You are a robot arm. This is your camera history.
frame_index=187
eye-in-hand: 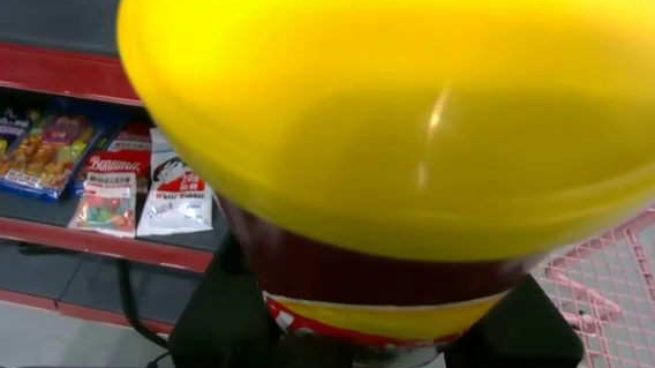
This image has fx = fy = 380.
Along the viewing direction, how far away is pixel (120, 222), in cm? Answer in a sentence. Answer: Pixel (120, 222) sits about 67.9 cm away.
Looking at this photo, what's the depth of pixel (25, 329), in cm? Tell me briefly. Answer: 100.9 cm from the camera.
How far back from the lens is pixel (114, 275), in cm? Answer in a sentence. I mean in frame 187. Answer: It's 102.9 cm away.
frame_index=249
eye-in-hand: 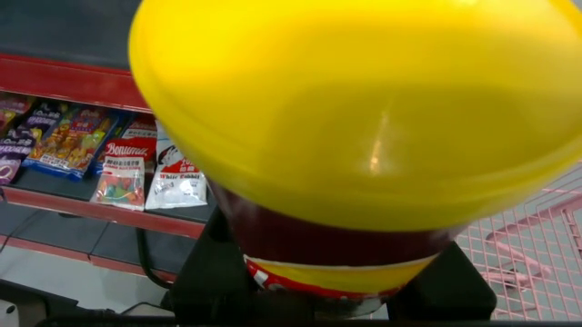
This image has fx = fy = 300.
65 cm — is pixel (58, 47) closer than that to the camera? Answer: yes
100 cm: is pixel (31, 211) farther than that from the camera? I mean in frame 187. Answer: no
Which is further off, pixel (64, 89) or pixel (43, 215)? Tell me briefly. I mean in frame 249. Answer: pixel (43, 215)
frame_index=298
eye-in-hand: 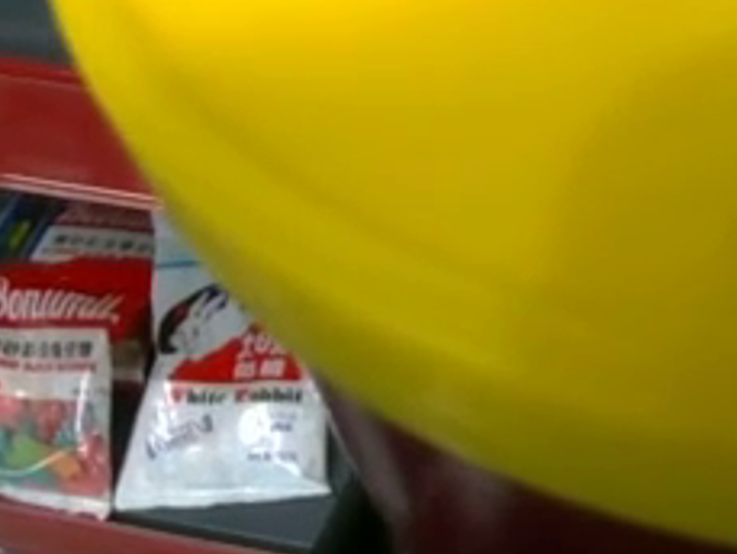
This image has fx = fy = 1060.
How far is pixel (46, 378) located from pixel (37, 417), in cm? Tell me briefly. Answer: ~2.5 cm
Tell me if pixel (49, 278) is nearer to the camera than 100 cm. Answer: yes
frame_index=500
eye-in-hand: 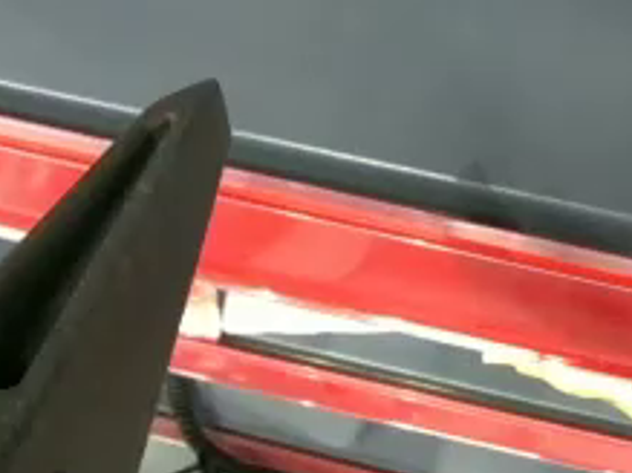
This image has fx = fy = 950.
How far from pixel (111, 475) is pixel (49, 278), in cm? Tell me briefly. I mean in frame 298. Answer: Looks like 14.6 cm.
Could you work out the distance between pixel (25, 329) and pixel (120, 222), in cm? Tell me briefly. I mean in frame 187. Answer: Roughly 63.4 cm.
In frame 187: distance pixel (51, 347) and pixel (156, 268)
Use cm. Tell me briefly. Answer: Estimated: 32.5 cm.
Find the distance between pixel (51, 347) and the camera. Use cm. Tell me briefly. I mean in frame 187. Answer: Depth: 99.0 cm.
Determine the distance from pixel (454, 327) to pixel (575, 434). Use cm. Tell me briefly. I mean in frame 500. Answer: roughly 38.7 cm
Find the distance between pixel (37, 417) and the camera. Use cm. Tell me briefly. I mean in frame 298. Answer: Looks like 73.9 cm.
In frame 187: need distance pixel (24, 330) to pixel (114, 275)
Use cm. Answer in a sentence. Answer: My estimate is 27.1 cm.
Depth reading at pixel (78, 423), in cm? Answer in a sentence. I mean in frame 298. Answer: That's 72.9 cm.
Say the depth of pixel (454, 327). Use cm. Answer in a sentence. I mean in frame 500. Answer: The depth is 24.7 cm.
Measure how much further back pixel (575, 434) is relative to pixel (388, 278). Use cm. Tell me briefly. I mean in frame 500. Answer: Looks like 35.7 cm.
